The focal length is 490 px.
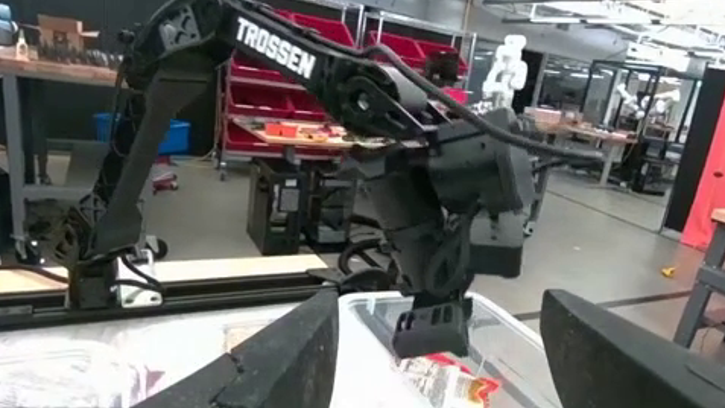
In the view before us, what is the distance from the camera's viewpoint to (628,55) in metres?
5.384

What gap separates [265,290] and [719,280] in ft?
7.883

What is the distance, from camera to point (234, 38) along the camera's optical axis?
0.451 meters

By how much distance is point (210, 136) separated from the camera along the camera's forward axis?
4187 millimetres

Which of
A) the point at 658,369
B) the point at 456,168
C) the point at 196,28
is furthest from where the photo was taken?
the point at 196,28

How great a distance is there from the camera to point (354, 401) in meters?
0.470

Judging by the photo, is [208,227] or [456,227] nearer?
[456,227]

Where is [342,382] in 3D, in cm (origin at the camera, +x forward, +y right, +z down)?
(48.8, -1.9, 17.9)

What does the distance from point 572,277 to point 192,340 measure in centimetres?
313.9

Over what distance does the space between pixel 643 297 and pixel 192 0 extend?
3.462 m

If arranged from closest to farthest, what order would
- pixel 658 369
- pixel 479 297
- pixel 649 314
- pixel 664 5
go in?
pixel 658 369 → pixel 479 297 → pixel 649 314 → pixel 664 5

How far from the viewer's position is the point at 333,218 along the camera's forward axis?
3238 millimetres

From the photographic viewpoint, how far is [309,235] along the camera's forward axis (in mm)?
3122

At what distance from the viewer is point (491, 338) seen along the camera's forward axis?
20.08 inches

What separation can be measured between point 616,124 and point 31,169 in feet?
17.854

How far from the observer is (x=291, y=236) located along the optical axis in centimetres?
304.4

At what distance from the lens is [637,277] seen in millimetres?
3466

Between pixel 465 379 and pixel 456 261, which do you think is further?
pixel 465 379

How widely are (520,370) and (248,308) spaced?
0.412m

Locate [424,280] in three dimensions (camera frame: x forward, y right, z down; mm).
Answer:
(407, 52, 64)

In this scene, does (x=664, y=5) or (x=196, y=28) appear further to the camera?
(x=664, y=5)

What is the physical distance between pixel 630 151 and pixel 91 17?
18.156ft

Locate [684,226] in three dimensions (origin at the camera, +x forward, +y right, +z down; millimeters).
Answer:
(4496, 3083, 209)
